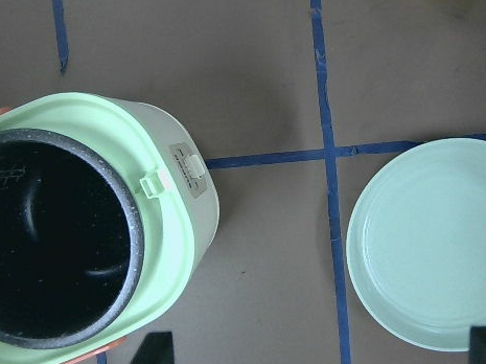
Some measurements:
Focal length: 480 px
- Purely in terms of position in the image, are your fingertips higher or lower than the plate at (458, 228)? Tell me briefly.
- The fingertips are lower in the image.
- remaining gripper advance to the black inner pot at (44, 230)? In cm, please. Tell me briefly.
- Approximately 24.6 centimeters.
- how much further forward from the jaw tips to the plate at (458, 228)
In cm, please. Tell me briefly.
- Roughly 29.7 centimeters.
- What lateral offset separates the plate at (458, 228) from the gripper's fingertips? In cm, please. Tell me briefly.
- About 15.4 centimeters to the right.
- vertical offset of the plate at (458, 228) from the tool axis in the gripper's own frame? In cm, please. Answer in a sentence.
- Move 3.1 centimeters down.
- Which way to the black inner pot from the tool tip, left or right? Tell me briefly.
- Hmm, left.
